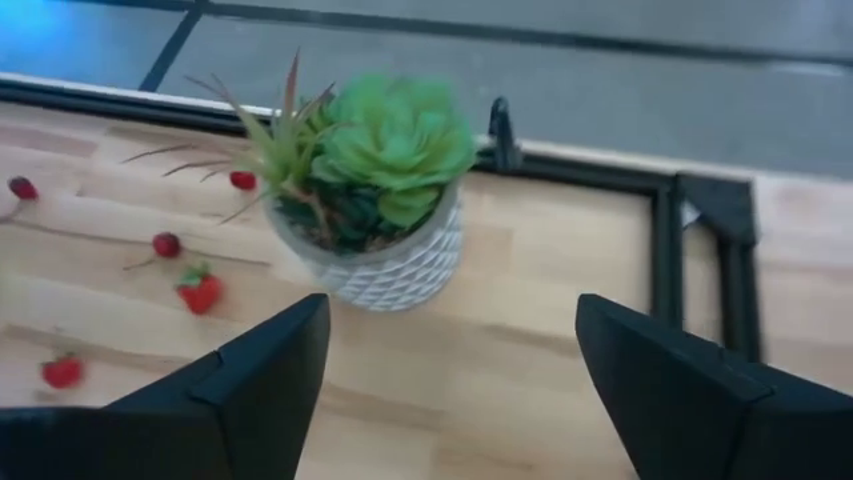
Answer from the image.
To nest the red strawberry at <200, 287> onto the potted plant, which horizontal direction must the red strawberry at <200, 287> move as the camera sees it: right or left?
right
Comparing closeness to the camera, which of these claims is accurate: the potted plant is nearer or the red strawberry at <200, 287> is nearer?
the potted plant is nearer
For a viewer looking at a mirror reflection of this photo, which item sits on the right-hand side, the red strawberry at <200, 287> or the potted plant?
the red strawberry
